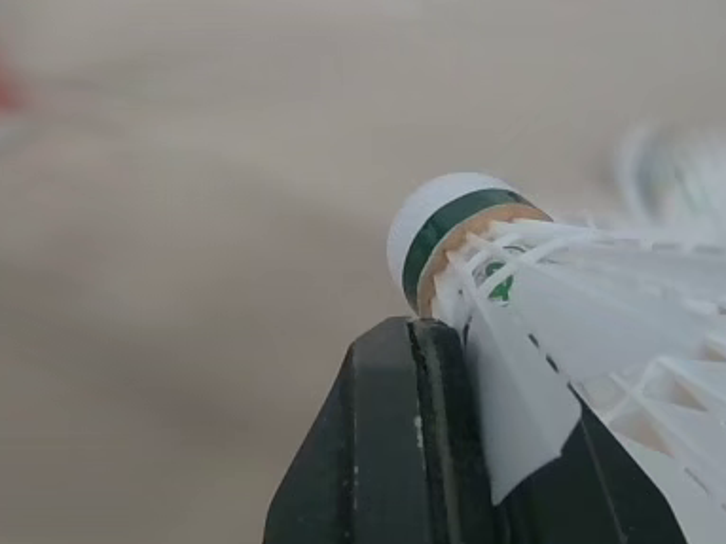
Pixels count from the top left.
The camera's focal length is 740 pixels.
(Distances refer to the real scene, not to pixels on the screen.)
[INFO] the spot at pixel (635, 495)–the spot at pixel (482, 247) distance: 1.6 inches
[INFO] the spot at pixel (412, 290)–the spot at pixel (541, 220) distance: 0.8 inches
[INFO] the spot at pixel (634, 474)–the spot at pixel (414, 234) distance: 2.1 inches
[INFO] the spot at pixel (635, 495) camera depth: 2.5 inches
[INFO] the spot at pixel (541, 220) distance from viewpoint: 4.2 inches
